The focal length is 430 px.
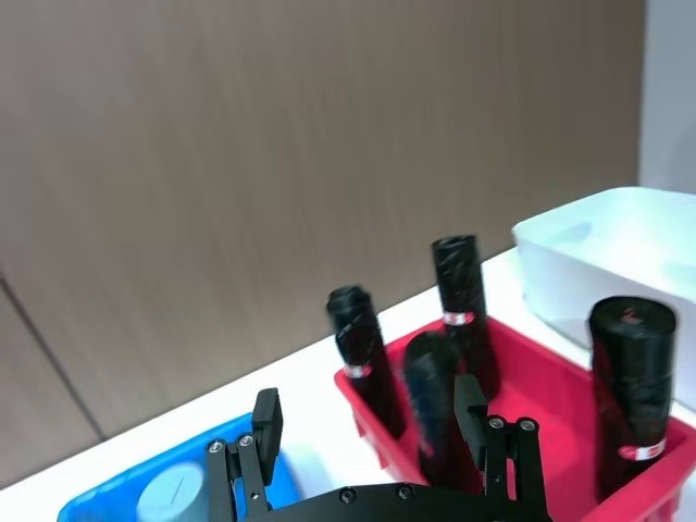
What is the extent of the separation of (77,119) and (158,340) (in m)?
0.264

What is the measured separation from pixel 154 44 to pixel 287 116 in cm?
15.9

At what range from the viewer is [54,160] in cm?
43.3

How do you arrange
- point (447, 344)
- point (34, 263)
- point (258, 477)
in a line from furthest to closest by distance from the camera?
1. point (34, 263)
2. point (447, 344)
3. point (258, 477)

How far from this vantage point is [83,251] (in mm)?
465

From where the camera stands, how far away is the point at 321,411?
1.610 feet

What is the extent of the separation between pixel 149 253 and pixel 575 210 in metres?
0.537

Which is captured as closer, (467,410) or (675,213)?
(467,410)

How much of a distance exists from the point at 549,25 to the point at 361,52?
32.8 centimetres

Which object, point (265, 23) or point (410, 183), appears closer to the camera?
point (265, 23)

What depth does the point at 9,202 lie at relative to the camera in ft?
1.396

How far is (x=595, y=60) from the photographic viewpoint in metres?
0.712

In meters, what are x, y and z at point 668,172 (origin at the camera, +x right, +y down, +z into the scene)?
(0.591, -0.155, 0.788)

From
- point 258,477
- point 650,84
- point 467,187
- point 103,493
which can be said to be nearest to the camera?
point 258,477

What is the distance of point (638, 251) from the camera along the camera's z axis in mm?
576

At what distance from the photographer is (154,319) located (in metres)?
0.517

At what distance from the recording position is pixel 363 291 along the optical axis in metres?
0.380

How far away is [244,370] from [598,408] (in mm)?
438

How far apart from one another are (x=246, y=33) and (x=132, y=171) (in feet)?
0.654

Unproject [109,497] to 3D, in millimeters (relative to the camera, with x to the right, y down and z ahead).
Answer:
(-202, 203, 357)

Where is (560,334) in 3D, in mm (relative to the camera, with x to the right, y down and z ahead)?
(254, 95, 515)

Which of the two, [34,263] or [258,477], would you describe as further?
[34,263]

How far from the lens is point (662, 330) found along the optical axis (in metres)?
0.241
